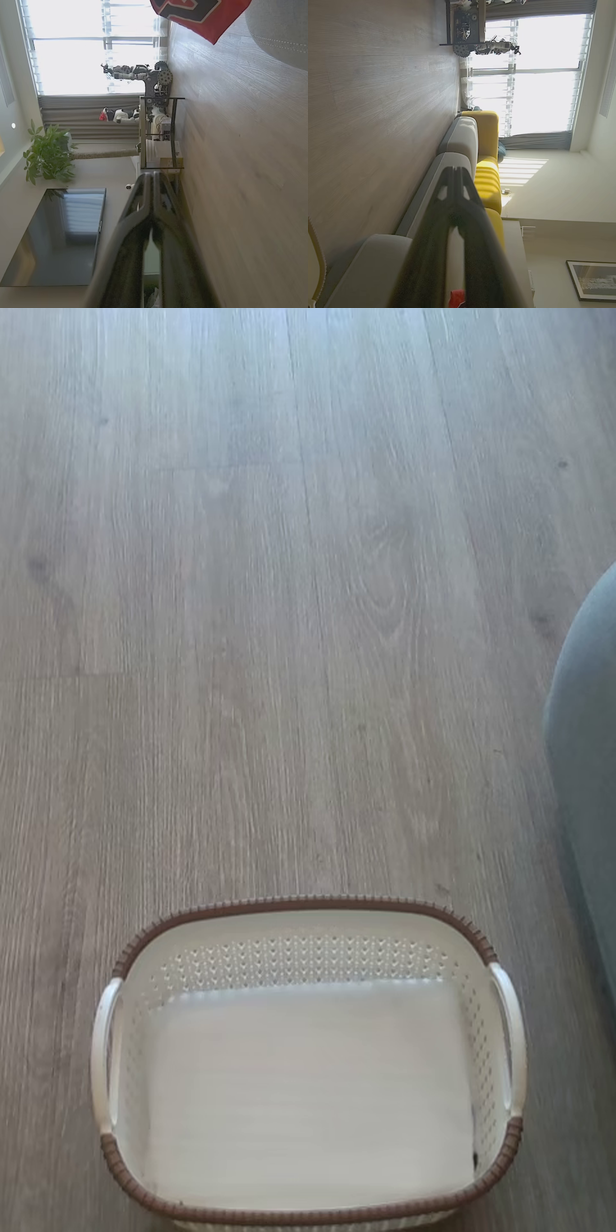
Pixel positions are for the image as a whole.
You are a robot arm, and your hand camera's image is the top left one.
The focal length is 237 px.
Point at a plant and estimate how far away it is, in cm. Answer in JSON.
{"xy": [50, 153], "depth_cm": 369.0}
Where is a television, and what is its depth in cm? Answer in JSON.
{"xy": [60, 238], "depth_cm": 259.5}
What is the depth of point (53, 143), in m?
3.679
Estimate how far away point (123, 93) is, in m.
3.796
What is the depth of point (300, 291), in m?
0.711
